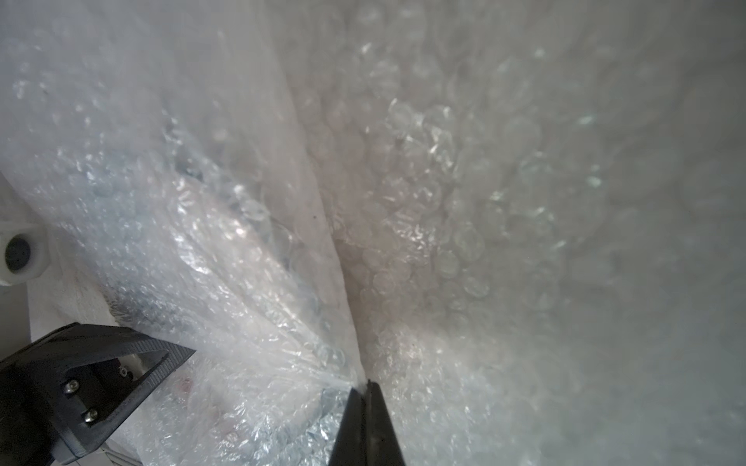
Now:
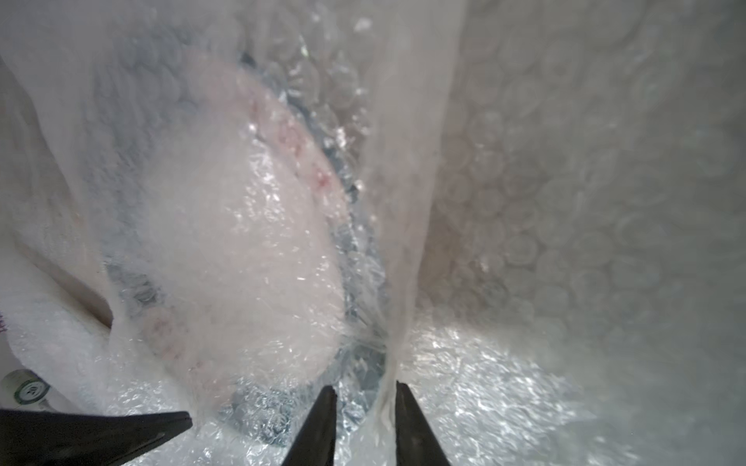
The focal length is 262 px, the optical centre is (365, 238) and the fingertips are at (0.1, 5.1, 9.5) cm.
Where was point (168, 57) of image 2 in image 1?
[120, 185]
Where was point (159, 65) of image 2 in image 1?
[114, 191]
